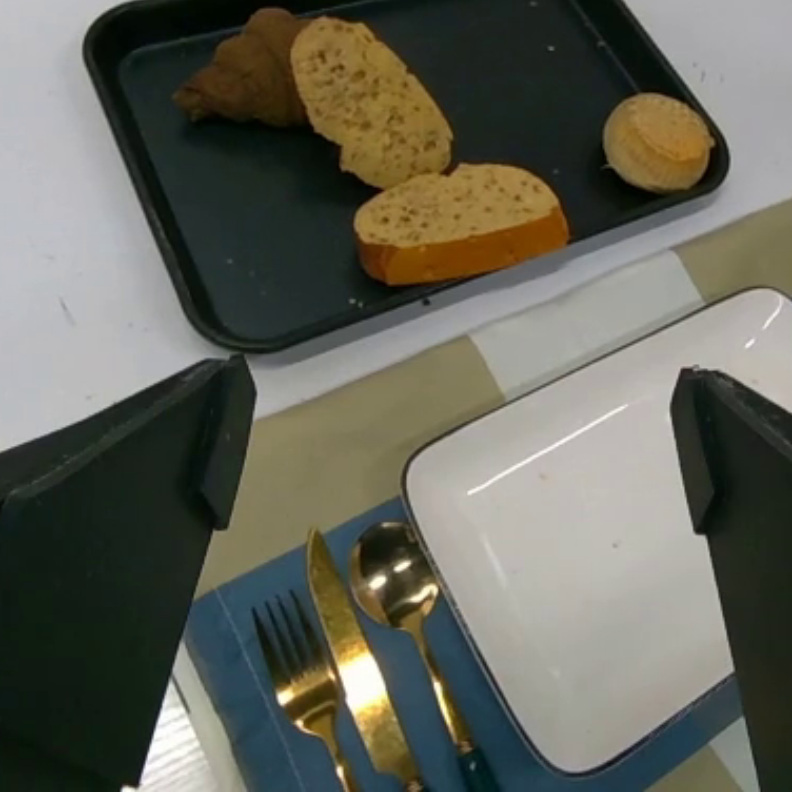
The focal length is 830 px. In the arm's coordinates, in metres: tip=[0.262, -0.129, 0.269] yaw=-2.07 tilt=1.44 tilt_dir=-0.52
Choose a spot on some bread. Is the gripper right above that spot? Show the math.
Bread: pixel (483, 218)
Where the gripper would land: (356, 630)
Offset right in the image ≈ 0.044 m
Offset up in the image ≈ 0.197 m
Image right, in the arm's axes = (cos(yaw), sin(yaw)) = (cos(-2.07), sin(-2.07)) = (-0.479, -0.878)
Image up, in the arm's axes = (-sin(yaw), cos(yaw)) = (0.878, -0.479)
Move = offset right × image right + offset up × image up = 0.044 × (-0.479, -0.878) + 0.197 × (0.878, -0.479) = (0.152, -0.133) m
Target = tip + move = (0.262, -0.129) + (0.152, -0.133) = (0.414, -0.262) m
Distance to move = √(0.152² + (-0.133)²) = 0.202 m
Lined up (within 0.02 m)? 0.202 ≥ 0.02, so no
